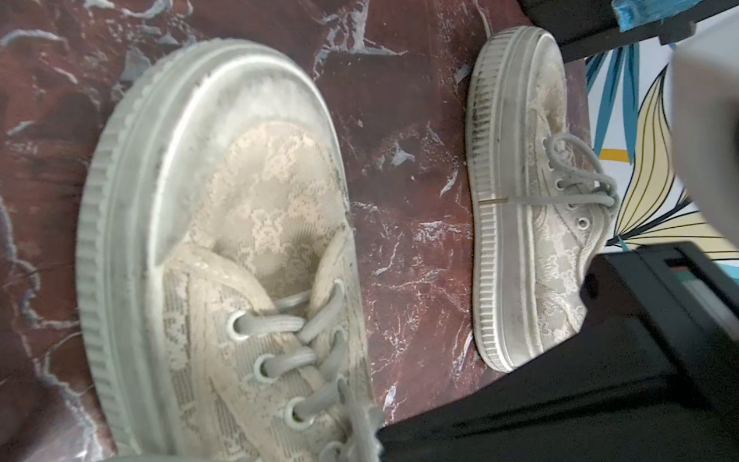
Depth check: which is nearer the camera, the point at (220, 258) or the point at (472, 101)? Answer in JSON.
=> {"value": "point at (220, 258)"}
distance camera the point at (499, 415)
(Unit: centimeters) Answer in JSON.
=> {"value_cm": 10.7}
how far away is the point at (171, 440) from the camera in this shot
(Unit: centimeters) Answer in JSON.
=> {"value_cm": 9.7}
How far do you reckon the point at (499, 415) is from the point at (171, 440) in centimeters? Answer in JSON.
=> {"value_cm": 8.9}
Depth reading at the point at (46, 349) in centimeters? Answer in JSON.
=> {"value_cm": 10.6}
